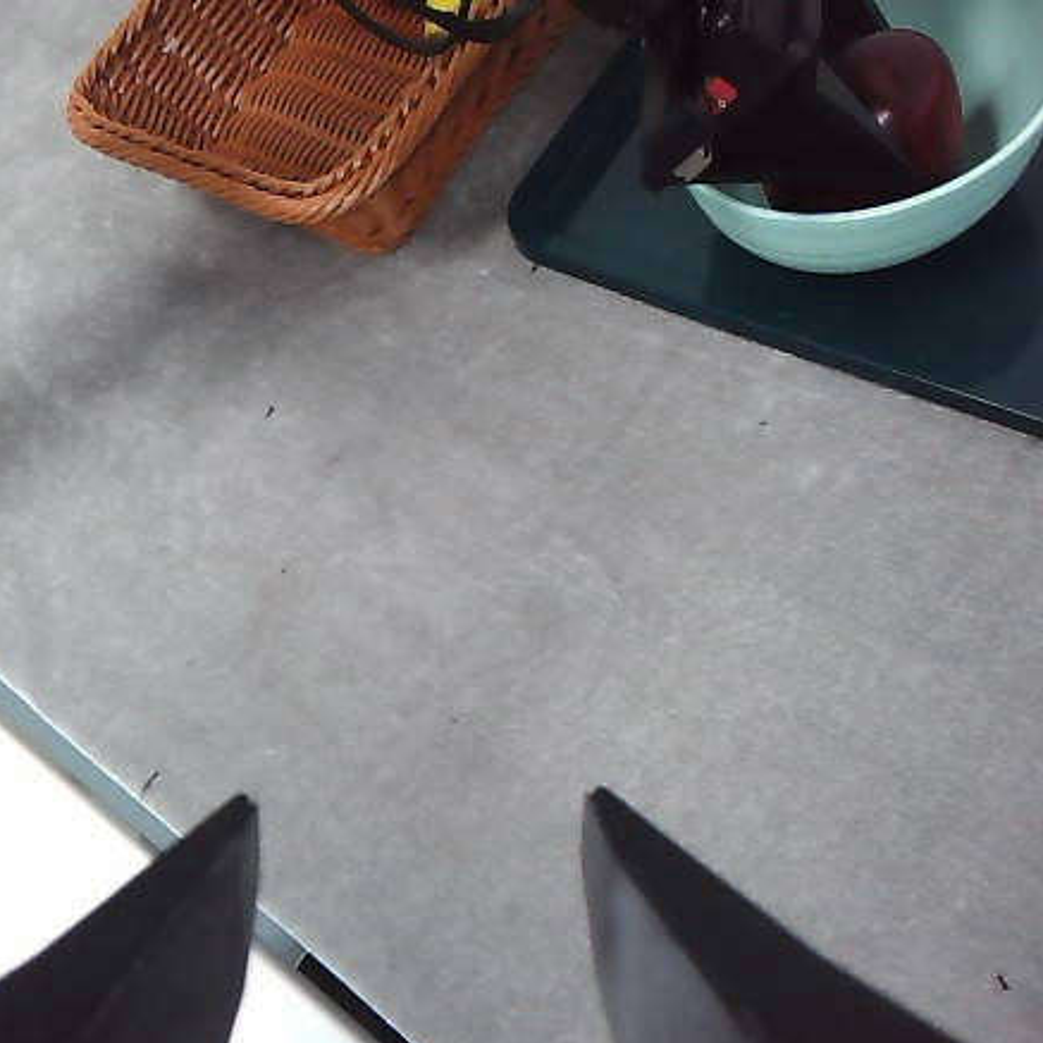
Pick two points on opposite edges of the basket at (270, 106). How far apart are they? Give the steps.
Real size ≈ 18.4 cm
Opposite edges: (70, 126), (485, 126)
Size in pixels = 485 − 70 = 415 px
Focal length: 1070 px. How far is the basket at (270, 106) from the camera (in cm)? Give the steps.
Depth = focal length × real size ÷ size in pixels = 1070 × 18.4 ÷ 415 = 47.4 cm
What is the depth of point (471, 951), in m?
0.323
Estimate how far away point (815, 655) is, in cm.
32.2
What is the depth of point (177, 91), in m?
0.516
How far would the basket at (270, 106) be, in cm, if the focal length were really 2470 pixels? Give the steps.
Depth = focal length × real size ÷ size in pixels = 2470 × 18.4 ÷ 415 = 109.5 cm
